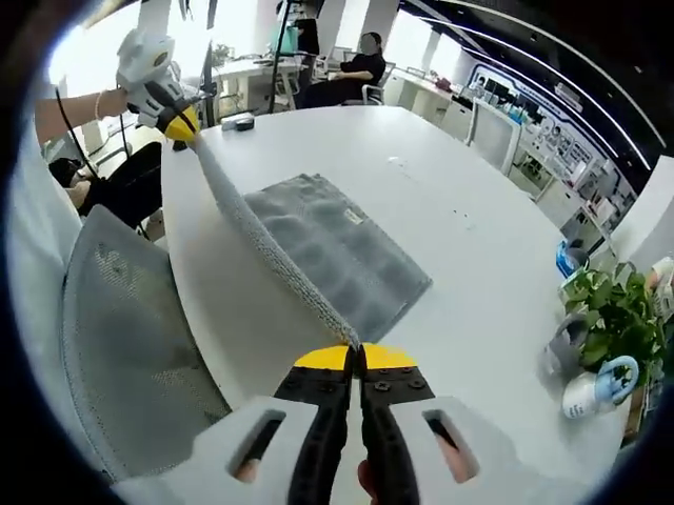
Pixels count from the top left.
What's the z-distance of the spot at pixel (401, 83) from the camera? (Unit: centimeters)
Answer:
It's roughly 250.5 cm from the lens.
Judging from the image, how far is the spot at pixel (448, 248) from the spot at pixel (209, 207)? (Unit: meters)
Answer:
It's about 0.482 m.
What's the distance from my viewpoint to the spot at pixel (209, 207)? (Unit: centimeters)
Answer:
36.6 cm.
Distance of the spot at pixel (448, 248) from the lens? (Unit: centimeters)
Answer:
The depth is 42.2 cm.
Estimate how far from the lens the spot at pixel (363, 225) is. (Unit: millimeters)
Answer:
404 mm.
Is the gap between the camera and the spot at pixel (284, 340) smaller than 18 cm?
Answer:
No
